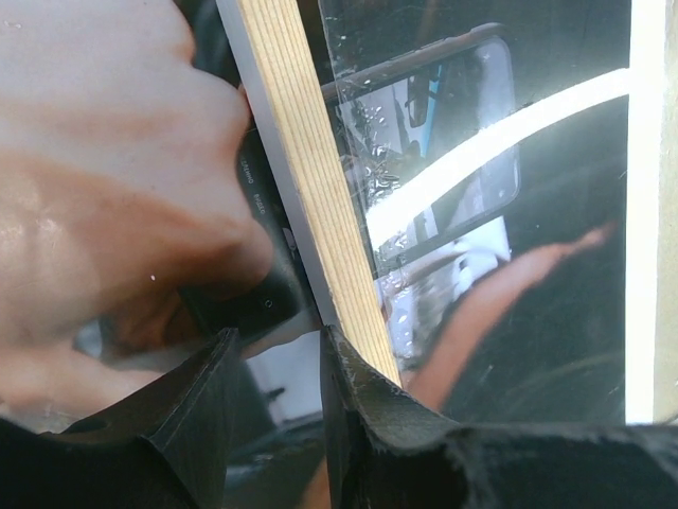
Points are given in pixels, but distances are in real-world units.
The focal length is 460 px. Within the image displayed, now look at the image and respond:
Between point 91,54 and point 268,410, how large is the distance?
131mm

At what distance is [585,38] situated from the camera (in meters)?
0.18

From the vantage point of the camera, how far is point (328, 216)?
0.14 m

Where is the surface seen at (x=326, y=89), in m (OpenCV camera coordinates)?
(-0.004, -0.053, 0.146)

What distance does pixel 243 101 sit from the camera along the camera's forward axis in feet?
0.45

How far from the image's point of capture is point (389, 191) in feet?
0.54

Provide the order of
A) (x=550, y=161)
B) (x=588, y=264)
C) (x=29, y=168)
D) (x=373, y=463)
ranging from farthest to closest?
(x=588, y=264) > (x=550, y=161) > (x=29, y=168) > (x=373, y=463)

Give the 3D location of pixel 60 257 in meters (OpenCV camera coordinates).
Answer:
(-0.081, 0.001, 0.127)

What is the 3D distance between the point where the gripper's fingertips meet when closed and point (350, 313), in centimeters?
2.6

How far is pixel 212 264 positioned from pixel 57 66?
70 millimetres

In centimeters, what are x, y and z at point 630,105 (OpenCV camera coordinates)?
(12.2, -6.2, 20.0)

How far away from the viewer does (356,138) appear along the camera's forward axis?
0.15 m

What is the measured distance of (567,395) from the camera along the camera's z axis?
0.24 metres

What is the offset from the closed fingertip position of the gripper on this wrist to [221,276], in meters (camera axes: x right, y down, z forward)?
(-0.020, -0.019, 0.002)

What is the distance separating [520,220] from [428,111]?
64 millimetres

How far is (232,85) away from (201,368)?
0.273 ft

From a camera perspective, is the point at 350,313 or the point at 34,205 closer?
the point at 34,205

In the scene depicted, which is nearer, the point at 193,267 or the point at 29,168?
the point at 29,168

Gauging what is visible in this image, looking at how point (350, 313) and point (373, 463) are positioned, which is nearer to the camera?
point (373, 463)

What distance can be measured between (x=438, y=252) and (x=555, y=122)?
0.07 metres

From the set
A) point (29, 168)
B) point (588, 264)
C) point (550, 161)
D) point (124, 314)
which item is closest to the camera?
point (29, 168)

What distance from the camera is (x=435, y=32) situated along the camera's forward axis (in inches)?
6.11

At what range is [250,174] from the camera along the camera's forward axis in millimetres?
143

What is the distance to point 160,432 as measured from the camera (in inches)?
2.57

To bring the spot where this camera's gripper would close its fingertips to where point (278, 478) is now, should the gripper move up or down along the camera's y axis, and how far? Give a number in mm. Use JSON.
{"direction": "down", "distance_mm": 64}

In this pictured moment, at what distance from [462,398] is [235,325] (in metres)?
0.11

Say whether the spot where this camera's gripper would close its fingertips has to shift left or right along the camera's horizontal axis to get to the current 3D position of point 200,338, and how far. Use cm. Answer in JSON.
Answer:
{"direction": "left", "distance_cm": 2.8}
